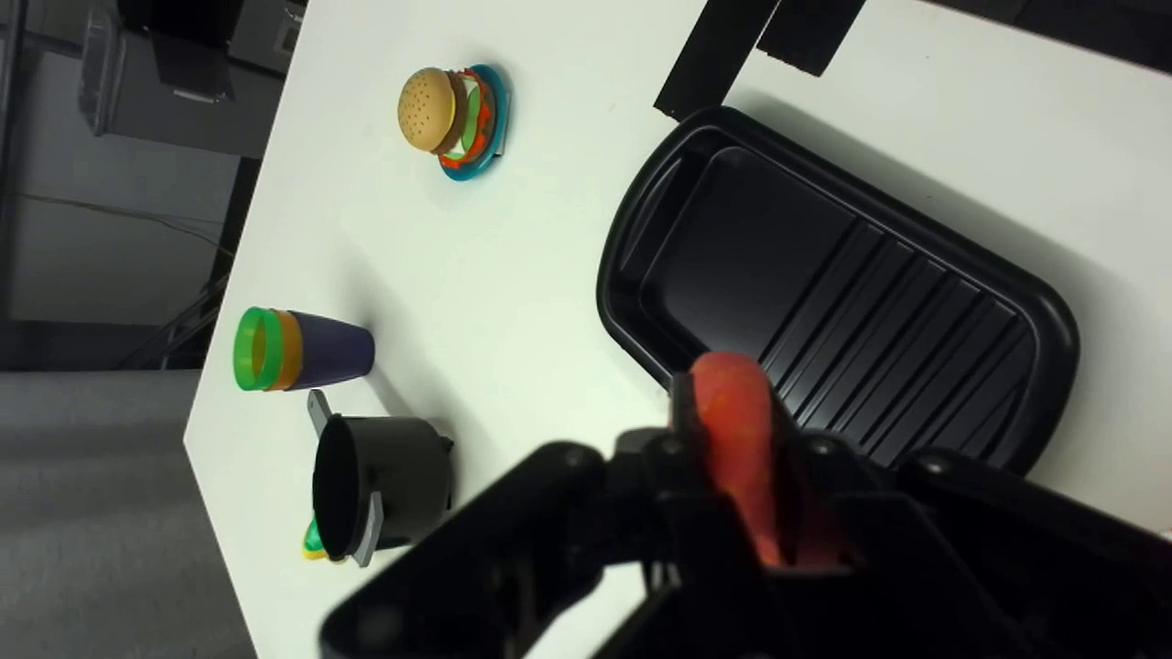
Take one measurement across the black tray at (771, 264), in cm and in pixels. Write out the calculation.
True size ≈ 26.1 cm
Edges: (622, 204), (1046, 440)
Size in the image = √((1046 - 622)² + (440 - 204)²) = 485 px
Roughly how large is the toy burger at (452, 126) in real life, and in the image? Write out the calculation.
True size ≈ 8.9 cm
Edges: (452, 71), (452, 178)
Size in the image = 178 - 71 = 107 px
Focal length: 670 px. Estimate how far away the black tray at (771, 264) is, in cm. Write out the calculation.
Distance from the camera = focal length × true size / size in the image = 670 × 26.1 / 485 = 36.1 cm
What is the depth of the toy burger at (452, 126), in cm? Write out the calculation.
Distance from the camera = focal length × true size / size in the image = 670 × 8.9 / 107 = 55.7 cm
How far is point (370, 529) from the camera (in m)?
0.52
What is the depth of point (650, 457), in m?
0.12
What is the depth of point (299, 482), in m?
0.83
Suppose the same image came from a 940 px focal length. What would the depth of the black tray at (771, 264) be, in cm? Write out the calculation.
Distance from the camera = focal length × true size / size in the image = 940 × 26.1 / 485 = 50.6 cm
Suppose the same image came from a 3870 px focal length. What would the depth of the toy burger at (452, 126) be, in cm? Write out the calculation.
Distance from the camera = focal length × true size / size in the image = 3870 × 8.9 / 107 = 321.9 cm
